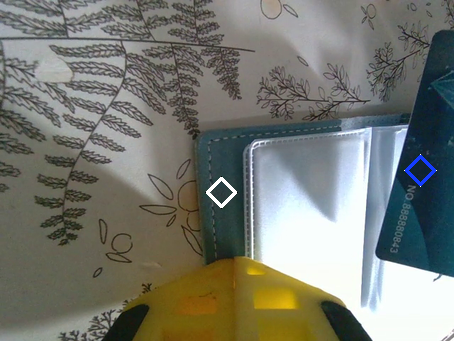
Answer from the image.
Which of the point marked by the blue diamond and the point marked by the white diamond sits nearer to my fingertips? the point marked by the white diamond
